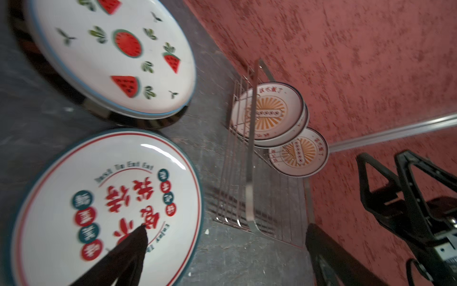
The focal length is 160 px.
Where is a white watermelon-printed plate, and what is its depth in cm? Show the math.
Location: (116, 47)
Endpoints: (47, 59), (194, 59)
Size in the image = 194 − 47 = 147 px
True size ≈ 20.3 cm
Depth = focal length × true size / size in the image = 160 × 20.3 / 147 = 22.1 cm
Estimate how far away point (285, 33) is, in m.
0.467
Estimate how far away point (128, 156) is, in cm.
20.9
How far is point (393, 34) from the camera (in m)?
0.430
